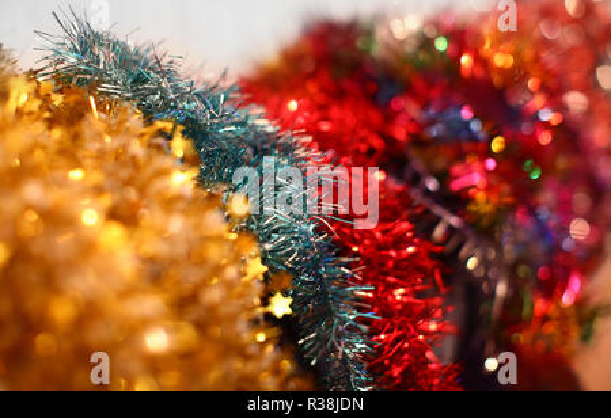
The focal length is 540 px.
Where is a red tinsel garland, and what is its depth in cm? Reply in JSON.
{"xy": [391, 247], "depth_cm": 43.4}
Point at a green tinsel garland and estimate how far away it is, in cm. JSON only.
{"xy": [217, 167], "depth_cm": 38.3}
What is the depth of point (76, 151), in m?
0.305
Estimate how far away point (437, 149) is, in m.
0.588
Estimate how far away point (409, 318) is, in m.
0.420
